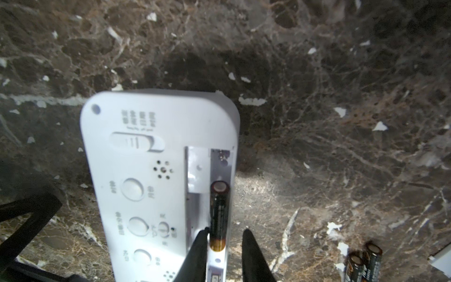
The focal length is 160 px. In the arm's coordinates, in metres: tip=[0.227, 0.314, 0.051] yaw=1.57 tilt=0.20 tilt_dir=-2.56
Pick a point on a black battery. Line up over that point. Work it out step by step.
Black battery: pixel (219, 210)
Going straight down, the gripper lands at: (224, 235)
Error right in the image ≈ -0.001 m
Error up in the image ≈ 0.023 m
Image right, in the arm's axes = (cos(yaw), sin(yaw)) = (cos(1.57), sin(1.57)) = (0.001, 1.000)
Image up, in the arm's axes = (-sin(yaw), cos(yaw)) = (-1.000, 0.001)
Move = error right × image right + error up × image up = -0.001 × (0.001, 1.000) + 0.023 × (-1.000, 0.001) = (-0.023, -0.001) m
Target = tip + move = (0.227, 0.314) + (-0.023, -0.001) = (0.204, 0.313) m
Length of the move = √((-0.023)² + (-0.001)²) = 0.023 m
Already lined up (within 0.02 m)? 0.023 ≥ 0.02, so no
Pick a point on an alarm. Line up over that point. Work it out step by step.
Alarm: pixel (146, 170)
Going straight down, the gripper lands at: (224, 235)
Error right in the image ≈ -0.037 m
Error up in the image ≈ 0.042 m
Image right, in the arm's axes = (cos(yaw), sin(yaw)) = (cos(1.57), sin(1.57)) = (0.001, 1.000)
Image up, in the arm's axes = (-sin(yaw), cos(yaw)) = (-1.000, 0.001)
Move = error right × image right + error up × image up = -0.037 × (0.001, 1.000) + 0.042 × (-1.000, 0.001) = (-0.042, -0.037) m
Target = tip + move = (0.227, 0.314) + (-0.042, -0.037) = (0.185, 0.277) m
Length of the move = √((-0.042)² + (-0.037)²) = 0.056 m
Already lined up (within 0.02 m)? 0.056 ≥ 0.02, so no
